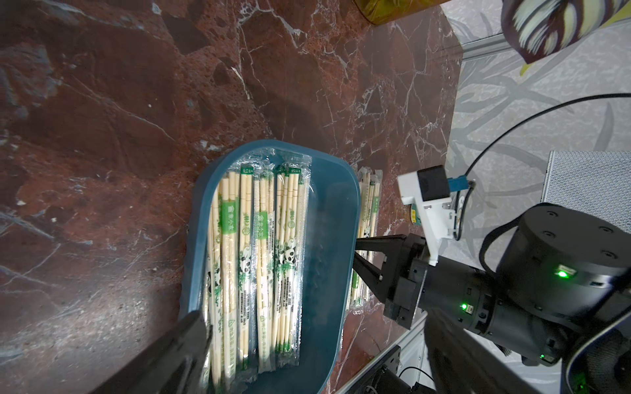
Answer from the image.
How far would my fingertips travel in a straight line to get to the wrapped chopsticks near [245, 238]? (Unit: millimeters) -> about 130 millimeters
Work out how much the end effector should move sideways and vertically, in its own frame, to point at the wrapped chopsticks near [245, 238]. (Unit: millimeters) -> 64 millimeters to the left and 39 millimeters down
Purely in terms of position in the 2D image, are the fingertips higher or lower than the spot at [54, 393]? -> higher
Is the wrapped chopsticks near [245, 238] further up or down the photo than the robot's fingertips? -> up
